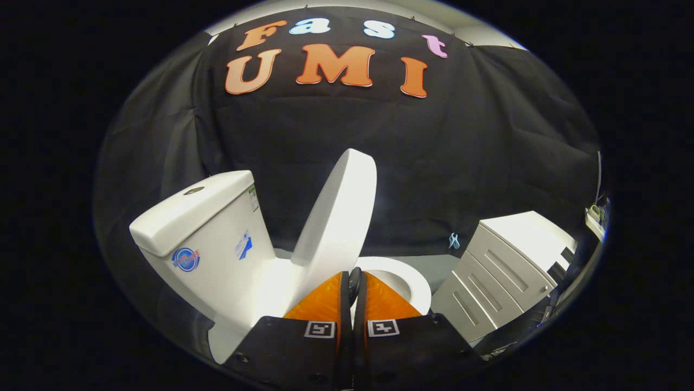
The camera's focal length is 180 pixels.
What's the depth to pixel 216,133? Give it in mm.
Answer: 752 mm.
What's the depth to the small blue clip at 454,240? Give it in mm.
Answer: 1262 mm.
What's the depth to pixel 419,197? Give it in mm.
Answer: 1088 mm.
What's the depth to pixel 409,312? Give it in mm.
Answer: 79 mm.
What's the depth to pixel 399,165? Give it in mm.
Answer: 979 mm.
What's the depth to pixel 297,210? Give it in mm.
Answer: 1047 mm.
